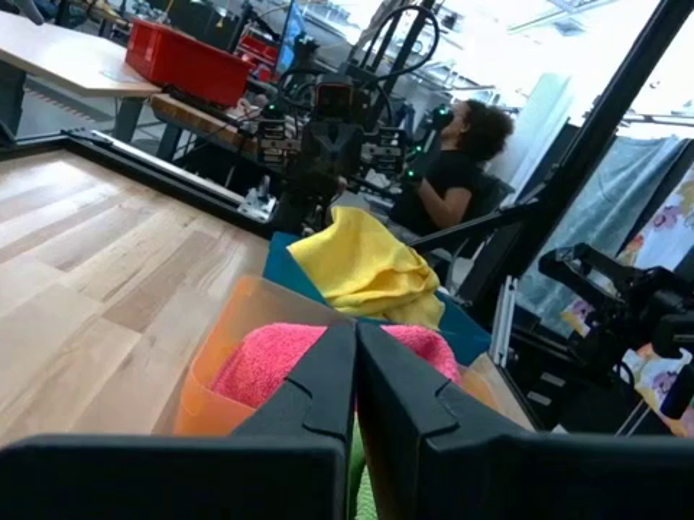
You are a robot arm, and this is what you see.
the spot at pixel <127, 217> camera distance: 583 millimetres.
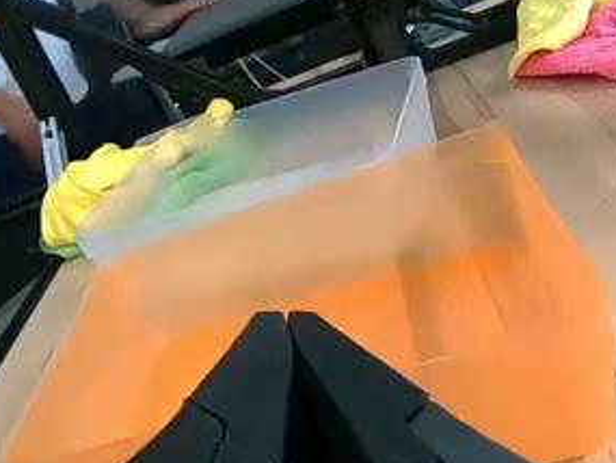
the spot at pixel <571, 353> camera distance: 255 millimetres.
